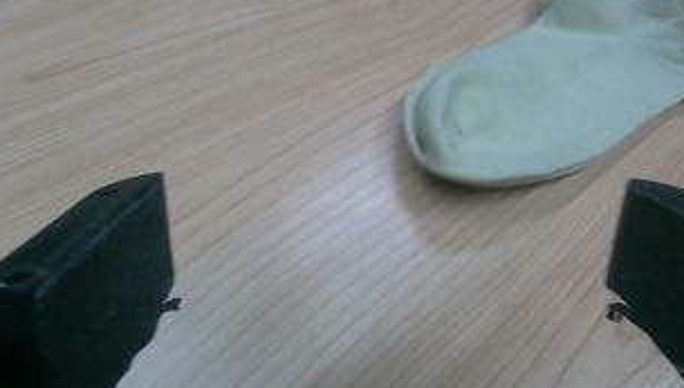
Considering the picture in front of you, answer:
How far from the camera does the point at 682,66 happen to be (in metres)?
0.231

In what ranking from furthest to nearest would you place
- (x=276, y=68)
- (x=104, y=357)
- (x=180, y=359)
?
(x=276, y=68) → (x=180, y=359) → (x=104, y=357)

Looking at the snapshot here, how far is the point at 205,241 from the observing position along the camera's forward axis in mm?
164

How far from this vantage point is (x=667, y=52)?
23.4 cm

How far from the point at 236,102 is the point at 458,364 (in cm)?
13.4

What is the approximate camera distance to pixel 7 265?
6.1 centimetres

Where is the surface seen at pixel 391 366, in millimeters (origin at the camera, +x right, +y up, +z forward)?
(14, -50, 142)

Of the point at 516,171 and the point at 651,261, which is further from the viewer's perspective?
the point at 516,171

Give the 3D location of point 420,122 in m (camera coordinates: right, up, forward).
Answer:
(0.029, 0.026, 0.177)

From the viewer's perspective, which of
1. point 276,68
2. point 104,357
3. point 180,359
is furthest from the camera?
point 276,68

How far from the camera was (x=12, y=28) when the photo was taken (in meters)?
0.227

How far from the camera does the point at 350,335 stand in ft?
0.483

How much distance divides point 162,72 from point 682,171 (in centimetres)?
22.4

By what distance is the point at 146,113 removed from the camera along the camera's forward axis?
0.198 metres

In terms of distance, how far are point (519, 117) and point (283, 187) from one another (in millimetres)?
100

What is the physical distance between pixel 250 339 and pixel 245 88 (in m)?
0.112

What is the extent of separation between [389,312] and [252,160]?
78 millimetres

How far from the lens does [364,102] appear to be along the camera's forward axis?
210 mm

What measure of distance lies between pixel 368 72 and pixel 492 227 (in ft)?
0.306

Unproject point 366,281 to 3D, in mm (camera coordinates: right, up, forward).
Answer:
(8, -28, 158)

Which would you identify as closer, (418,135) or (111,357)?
(111,357)

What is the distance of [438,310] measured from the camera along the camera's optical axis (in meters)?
0.154

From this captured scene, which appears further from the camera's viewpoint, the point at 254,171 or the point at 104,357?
the point at 254,171
